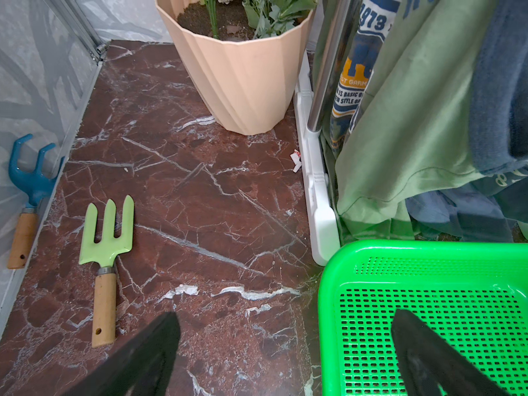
how far left-right is the basket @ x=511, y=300 relative to the hand
Measure in cm. Format: JSON Positive means right. Answer: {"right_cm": 34.6}
How much more must the gripper move forward for its fingers to be level with the basket? Measure in cm. Format: JSON Answer: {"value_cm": 17.1}
